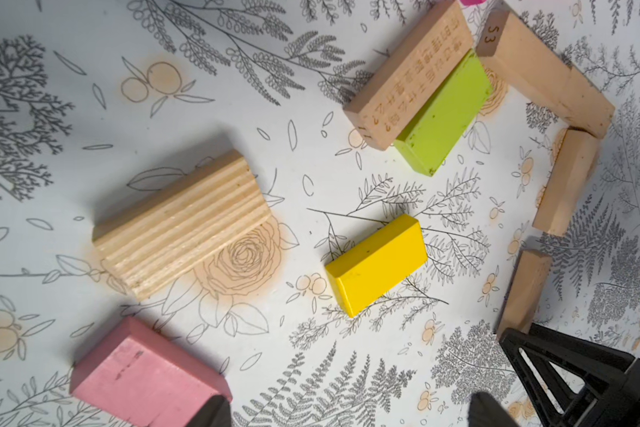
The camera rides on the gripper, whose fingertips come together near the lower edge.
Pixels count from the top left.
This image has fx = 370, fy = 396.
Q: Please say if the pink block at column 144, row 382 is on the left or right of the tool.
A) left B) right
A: A
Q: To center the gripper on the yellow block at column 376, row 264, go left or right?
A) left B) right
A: B
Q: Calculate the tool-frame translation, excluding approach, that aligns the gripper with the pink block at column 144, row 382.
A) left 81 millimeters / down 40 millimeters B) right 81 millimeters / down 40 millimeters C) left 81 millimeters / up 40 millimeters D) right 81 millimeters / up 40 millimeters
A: A
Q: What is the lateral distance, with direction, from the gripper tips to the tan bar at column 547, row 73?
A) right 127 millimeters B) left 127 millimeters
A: A
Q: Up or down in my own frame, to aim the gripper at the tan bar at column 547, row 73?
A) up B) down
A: A
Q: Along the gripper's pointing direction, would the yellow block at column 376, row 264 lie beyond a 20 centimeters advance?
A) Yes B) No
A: B
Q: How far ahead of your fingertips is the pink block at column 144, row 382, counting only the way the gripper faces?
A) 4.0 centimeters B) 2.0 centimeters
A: A
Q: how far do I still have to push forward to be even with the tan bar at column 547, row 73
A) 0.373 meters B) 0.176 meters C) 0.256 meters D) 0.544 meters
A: B
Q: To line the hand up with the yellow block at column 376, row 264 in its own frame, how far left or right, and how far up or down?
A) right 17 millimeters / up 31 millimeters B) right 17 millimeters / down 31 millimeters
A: B
